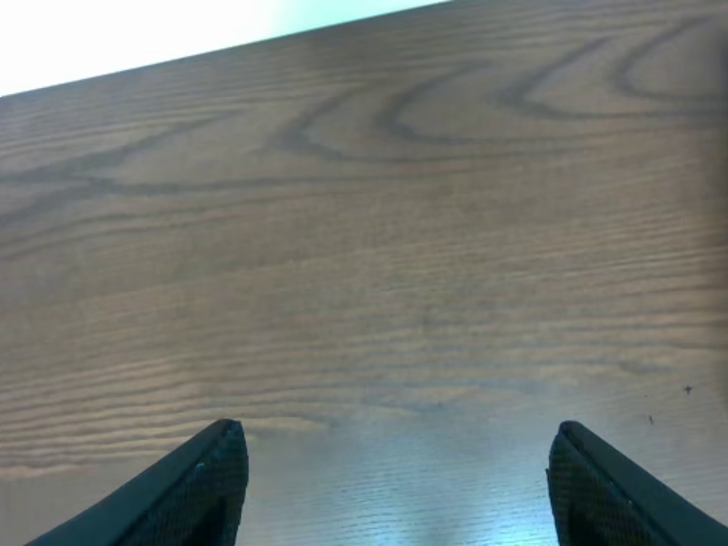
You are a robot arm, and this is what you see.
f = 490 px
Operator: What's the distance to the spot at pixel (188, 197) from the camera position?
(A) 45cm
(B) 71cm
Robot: (A)
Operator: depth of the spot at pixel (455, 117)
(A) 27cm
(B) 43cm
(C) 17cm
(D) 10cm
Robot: (B)
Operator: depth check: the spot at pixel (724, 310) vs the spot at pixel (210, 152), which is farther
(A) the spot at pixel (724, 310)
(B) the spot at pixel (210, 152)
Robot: (B)
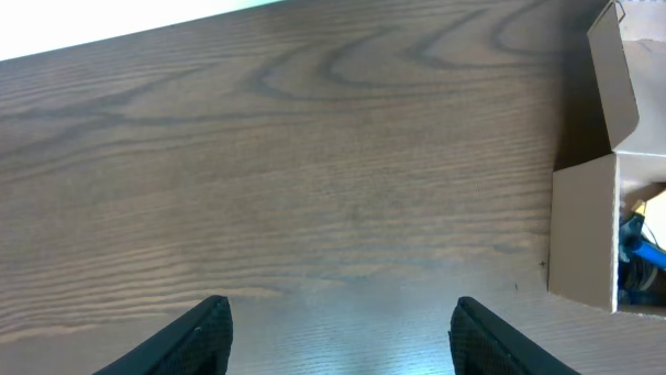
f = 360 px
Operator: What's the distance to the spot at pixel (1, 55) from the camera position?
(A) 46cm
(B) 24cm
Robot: (A)
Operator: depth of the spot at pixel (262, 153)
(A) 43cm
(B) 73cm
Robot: (A)
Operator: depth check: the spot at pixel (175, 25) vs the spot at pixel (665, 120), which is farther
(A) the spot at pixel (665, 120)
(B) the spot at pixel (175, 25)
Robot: (B)
